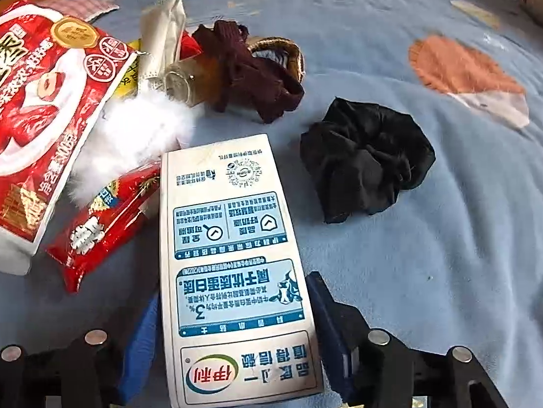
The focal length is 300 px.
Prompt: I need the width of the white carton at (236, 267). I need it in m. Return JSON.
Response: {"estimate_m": 0.051}

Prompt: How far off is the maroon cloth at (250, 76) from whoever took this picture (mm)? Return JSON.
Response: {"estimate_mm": 171}

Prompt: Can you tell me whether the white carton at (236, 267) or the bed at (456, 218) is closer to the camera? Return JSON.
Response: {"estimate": "white carton"}

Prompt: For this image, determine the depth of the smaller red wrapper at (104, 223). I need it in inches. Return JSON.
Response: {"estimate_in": 5.9}

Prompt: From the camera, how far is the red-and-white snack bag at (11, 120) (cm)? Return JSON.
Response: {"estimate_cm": 8.9}

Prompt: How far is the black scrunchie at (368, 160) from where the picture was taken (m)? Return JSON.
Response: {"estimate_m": 0.127}

